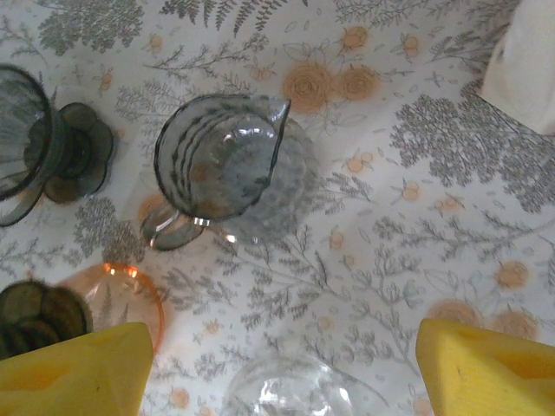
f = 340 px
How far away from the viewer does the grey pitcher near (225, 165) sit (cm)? Looks like 29.7 cm.
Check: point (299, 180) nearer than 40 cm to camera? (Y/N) Y
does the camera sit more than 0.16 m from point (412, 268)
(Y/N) Y
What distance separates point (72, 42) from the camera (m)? The camera is 0.339 m from point (72, 42).
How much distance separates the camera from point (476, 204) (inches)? Approximately 10.0 in.
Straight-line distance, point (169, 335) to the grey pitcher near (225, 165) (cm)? That's roughly 15.9 cm.
